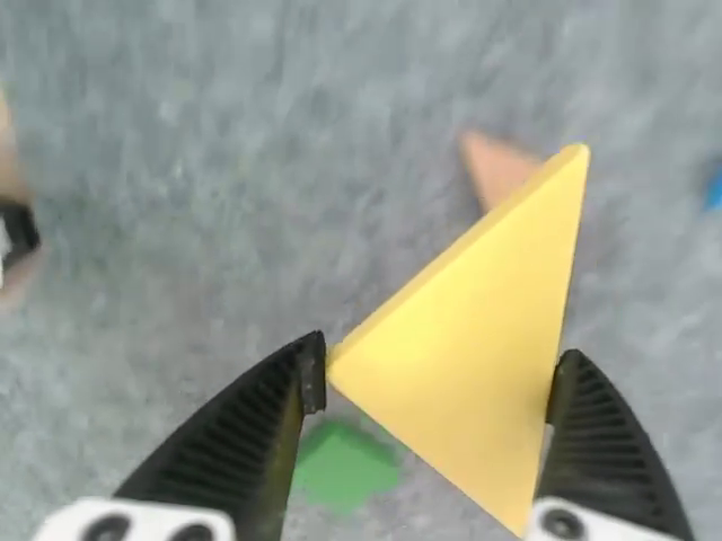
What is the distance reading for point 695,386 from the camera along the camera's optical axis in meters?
0.212

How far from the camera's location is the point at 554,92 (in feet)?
0.493

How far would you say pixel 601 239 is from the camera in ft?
0.574

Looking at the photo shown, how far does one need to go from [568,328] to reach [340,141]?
0.111 m

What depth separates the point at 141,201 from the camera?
0.512 feet

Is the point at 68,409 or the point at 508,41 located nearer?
the point at 508,41

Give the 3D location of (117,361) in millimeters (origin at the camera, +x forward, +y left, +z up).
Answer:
(185, 85, -35)

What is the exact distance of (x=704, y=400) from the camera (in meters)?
0.217

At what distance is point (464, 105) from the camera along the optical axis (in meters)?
0.150

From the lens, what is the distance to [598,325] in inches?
7.59

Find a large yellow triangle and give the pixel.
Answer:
(474,373)

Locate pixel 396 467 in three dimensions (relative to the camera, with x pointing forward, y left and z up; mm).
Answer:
(213, -17, -84)

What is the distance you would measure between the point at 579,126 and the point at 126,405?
0.608 feet

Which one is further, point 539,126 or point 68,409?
point 68,409

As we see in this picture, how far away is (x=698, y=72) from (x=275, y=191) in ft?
0.427

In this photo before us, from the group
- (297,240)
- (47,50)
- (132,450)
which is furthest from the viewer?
(132,450)

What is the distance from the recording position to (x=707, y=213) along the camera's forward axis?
17.4 centimetres

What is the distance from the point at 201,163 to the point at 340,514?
0.168 meters
